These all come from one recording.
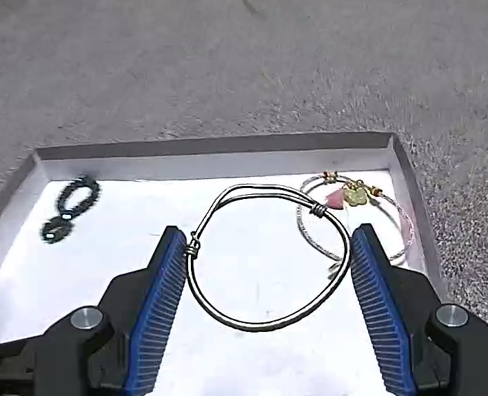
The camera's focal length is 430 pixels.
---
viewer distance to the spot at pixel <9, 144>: 39 cm
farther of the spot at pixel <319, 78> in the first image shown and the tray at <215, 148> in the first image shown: the spot at pixel <319, 78> in the first image shown
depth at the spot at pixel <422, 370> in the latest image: 7 cm
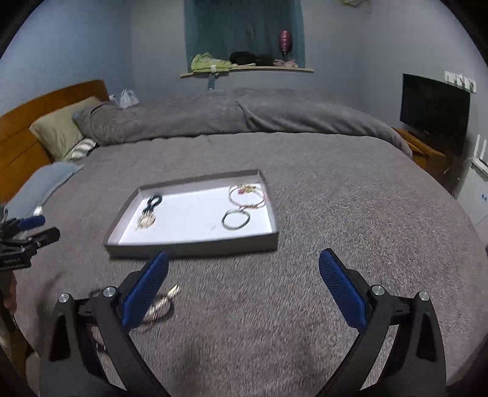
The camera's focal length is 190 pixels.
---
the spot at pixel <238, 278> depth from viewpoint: 23 cm
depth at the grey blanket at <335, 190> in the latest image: 37 cm
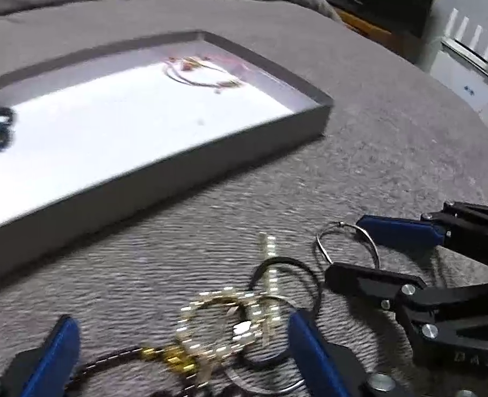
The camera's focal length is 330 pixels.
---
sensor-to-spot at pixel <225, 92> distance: 32 cm
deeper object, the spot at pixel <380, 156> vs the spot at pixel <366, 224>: the spot at pixel <380, 156>
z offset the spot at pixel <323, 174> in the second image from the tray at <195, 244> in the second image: 18 cm
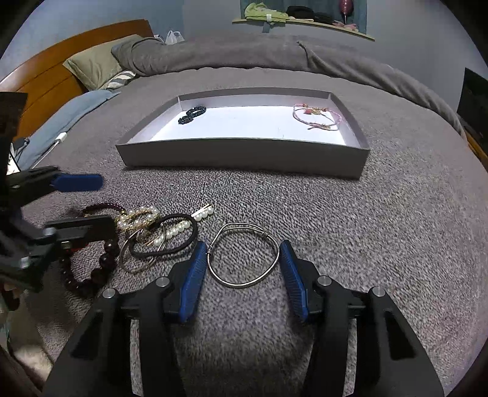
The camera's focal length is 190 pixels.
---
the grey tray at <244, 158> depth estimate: 17 cm
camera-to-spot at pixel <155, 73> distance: 75 cm
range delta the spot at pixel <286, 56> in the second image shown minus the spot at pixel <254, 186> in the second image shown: 166 cm
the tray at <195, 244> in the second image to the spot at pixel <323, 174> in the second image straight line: 35 cm
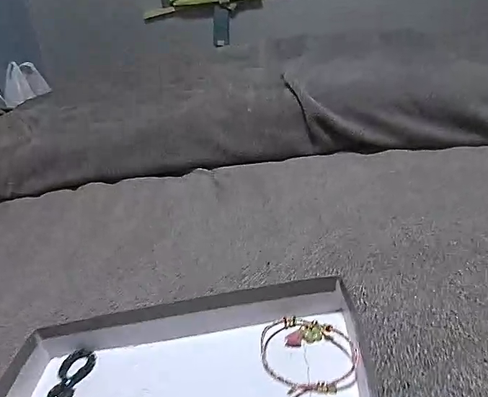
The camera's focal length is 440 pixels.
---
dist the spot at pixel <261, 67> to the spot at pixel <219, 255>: 77 cm
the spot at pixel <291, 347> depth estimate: 32 cm
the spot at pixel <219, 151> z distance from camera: 76 cm
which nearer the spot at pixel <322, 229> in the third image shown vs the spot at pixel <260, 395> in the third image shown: the spot at pixel <260, 395> in the third image shown
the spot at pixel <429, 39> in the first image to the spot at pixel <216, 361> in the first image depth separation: 21 cm
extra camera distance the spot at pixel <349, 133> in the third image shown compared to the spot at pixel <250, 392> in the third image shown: 19 cm
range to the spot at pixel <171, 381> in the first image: 21 cm
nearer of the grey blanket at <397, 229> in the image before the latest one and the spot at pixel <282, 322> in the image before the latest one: the spot at pixel <282, 322> in the image before the latest one
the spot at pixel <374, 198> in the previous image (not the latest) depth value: 14 cm
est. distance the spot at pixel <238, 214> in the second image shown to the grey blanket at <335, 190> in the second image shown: 22 cm
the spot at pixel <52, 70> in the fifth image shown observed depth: 234 cm
